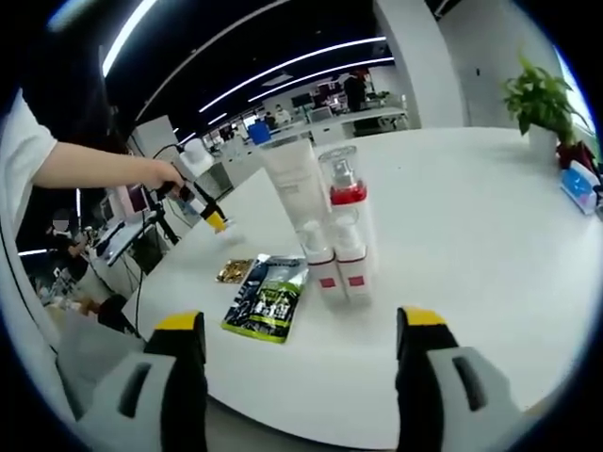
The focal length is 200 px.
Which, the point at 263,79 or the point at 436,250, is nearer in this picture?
the point at 436,250

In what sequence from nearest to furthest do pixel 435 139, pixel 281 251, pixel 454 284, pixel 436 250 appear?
1. pixel 454 284
2. pixel 436 250
3. pixel 281 251
4. pixel 435 139

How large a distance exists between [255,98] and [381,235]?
18.812 feet

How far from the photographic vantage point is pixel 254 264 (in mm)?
352

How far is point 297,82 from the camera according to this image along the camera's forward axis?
167.06 inches

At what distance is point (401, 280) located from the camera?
219 millimetres

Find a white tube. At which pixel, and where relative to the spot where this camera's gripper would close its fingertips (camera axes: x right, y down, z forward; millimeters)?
(292, 179), offset (-19, -102, 71)

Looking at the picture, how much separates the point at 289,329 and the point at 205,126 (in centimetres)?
580.3

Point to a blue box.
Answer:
(577, 184)

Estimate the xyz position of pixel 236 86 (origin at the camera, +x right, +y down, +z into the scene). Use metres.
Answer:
(-1.541, -3.390, 3.782)

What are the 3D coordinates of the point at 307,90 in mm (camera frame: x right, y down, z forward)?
(196, -3511, 4322)

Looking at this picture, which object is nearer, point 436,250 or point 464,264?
point 464,264

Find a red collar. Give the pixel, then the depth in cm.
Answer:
(347, 193), 18.6 cm

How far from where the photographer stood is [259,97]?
15.047 feet

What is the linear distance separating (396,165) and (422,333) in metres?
0.553

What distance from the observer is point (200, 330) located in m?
0.083

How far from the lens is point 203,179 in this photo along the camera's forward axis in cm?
336.1

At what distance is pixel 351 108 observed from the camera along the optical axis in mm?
3204

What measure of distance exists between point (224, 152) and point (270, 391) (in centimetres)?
337.7

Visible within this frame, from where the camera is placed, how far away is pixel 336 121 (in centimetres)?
236.1

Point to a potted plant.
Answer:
(537, 104)

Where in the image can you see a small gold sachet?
[231, 271]
